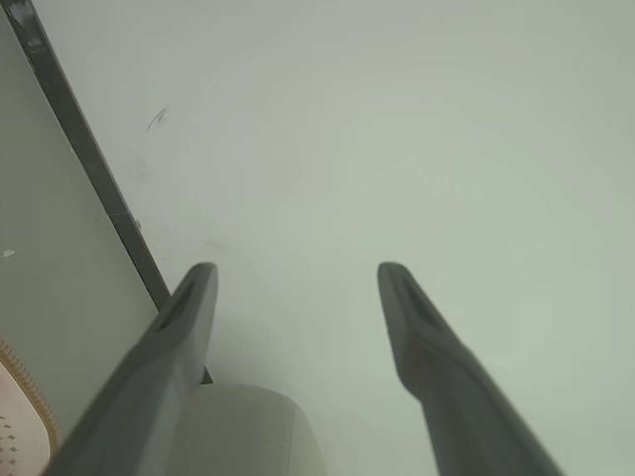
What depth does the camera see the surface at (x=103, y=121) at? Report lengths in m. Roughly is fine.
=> 0.66 meters
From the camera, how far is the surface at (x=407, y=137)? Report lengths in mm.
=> 651 millimeters
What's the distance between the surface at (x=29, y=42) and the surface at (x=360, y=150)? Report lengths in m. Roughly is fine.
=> 0.55 meters
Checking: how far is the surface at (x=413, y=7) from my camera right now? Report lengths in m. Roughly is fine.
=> 0.55 meters
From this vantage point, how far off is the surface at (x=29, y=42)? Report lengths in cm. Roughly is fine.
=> 59 centimeters
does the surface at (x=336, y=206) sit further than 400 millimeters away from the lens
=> yes
